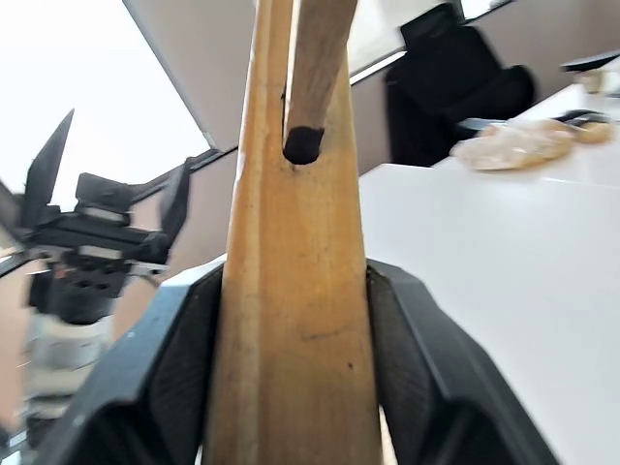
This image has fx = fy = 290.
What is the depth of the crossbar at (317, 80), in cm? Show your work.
Actual size ≈ 1.2 cm
Edge pixels: (288, 75), (335, 84)
Size in pixels = √((335 − 288)² + (84 − 75)²) = 48 px
Depth = focal length × actual size / size in pixels = 290 × 1.2 / 48 = 7.2 cm
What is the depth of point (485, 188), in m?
0.550
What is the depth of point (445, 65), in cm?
133.1
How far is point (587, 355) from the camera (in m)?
0.258
